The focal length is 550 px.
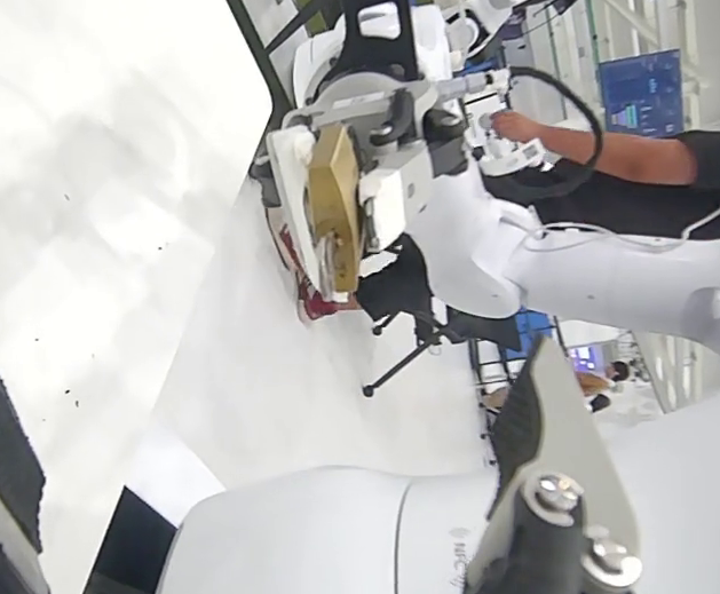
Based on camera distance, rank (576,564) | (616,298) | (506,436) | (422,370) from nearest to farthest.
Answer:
(576,564) → (506,436) → (616,298) → (422,370)

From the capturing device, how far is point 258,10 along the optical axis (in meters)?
2.30

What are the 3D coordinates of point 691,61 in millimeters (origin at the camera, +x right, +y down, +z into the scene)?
(2947, -2099, 5295)

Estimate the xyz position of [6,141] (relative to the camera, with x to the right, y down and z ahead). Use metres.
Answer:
(-0.203, -0.091, 0.289)

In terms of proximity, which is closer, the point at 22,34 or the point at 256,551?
the point at 22,34

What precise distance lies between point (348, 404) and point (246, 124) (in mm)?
2042

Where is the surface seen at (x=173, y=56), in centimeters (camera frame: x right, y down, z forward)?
(-17.3, -22.6, 49.5)

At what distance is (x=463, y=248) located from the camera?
0.59 m

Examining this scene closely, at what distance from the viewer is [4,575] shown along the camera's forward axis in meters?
0.06

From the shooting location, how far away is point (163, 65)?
0.48 meters

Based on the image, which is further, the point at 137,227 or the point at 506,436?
the point at 137,227

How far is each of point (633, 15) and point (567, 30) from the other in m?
0.59

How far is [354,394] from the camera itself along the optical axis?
2.66 metres

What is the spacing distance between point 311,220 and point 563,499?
111mm

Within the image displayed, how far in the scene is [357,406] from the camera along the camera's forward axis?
2.65 metres

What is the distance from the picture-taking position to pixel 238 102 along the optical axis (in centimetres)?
60.9

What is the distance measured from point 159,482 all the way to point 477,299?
0.47 metres

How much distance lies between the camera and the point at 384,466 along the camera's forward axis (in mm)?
2852

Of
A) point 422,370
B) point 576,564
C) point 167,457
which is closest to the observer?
point 576,564

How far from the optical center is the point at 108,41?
403 mm

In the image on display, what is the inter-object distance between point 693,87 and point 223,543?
6281 mm

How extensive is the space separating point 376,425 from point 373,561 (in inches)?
100.14
